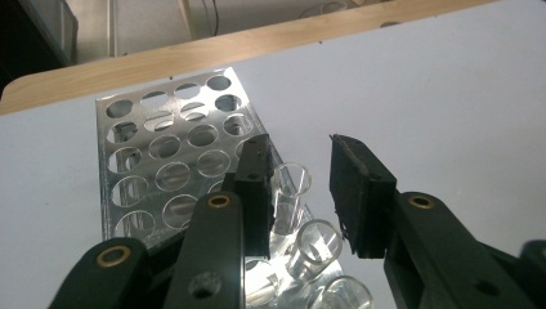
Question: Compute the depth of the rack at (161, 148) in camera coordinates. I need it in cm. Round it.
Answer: It's 17 centimeters away.

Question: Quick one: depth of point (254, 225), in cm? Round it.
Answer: Maybe 8 centimeters.

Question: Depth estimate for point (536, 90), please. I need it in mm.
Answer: 318 millimeters from the camera.

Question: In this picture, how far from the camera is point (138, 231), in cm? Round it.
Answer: Maybe 14 centimeters.

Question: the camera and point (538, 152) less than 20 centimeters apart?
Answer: No.

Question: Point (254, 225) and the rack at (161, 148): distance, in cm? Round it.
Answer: My estimate is 11 centimeters.

